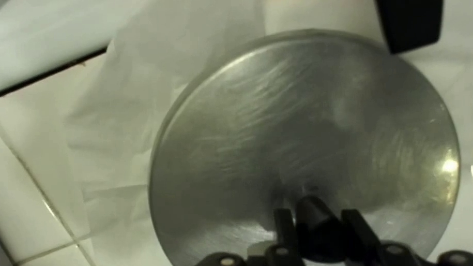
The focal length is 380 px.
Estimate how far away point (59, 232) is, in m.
0.210
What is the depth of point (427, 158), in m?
0.177
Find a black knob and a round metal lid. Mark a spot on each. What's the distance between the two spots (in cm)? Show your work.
Black knob: pixel (321, 235), depth ≈ 15.2 cm
Round metal lid: pixel (299, 114), depth ≈ 16.4 cm
Offset across the image ≈ 5.2 cm
Depth offset = 16.4 - 15.2 = 1.2 cm
Distance = √(offset across the image² + depth offset²) = √(5.2² + 1.2²) = 5.3 cm
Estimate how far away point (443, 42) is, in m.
0.182
